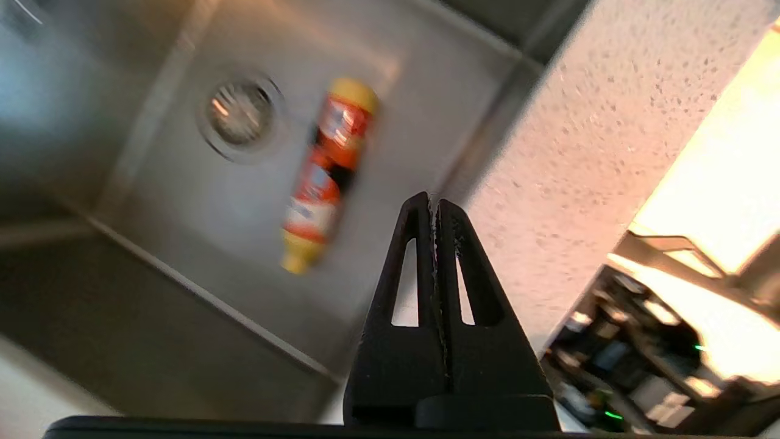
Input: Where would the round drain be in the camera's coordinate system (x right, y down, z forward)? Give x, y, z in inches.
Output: -7.6, -5.0, 19.5
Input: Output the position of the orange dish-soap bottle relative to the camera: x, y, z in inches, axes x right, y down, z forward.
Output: -1.7, -5.3, 17.0
